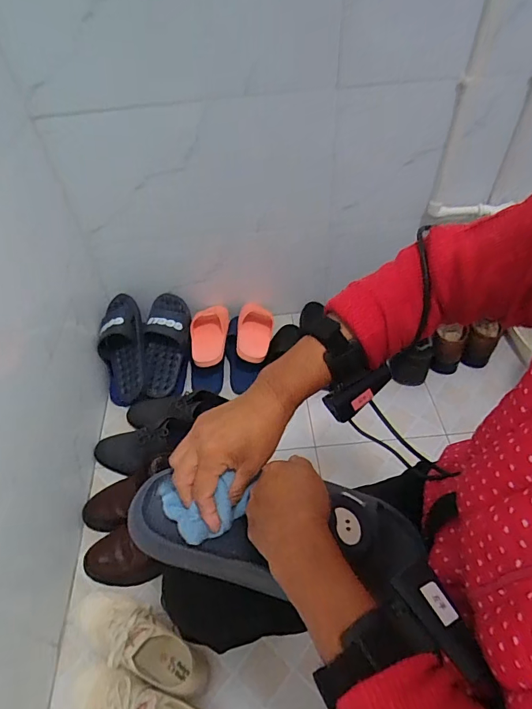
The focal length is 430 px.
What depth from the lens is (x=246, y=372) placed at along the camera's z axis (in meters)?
1.13

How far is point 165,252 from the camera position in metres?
1.19

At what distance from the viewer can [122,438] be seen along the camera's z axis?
989 mm

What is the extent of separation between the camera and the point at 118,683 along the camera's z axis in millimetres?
668

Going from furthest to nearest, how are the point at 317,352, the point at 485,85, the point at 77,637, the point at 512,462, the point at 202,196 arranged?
the point at 202,196 > the point at 485,85 > the point at 77,637 > the point at 317,352 > the point at 512,462

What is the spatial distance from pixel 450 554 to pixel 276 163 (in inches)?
39.38

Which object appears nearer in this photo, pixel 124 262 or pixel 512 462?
pixel 512 462

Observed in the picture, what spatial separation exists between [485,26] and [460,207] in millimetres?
365

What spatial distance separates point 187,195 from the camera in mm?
1072

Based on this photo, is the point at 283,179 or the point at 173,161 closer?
the point at 173,161

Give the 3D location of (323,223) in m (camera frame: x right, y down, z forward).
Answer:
(0.158, -0.359, 1.168)

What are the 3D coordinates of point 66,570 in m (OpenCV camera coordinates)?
(-0.399, 0.432, 0.853)

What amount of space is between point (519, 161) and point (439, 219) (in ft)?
0.70

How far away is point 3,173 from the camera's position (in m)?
0.91

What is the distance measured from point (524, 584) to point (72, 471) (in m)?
0.95

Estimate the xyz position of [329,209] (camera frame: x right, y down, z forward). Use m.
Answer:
(0.169, -0.384, 1.133)

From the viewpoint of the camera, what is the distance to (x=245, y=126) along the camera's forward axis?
966mm

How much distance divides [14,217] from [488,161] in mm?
1108

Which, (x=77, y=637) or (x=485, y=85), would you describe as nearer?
(x=77, y=637)

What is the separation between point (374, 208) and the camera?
1.14 metres

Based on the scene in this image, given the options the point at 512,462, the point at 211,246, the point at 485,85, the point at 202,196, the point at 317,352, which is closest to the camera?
the point at 512,462

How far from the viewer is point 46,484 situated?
92.6cm

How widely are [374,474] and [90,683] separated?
634mm
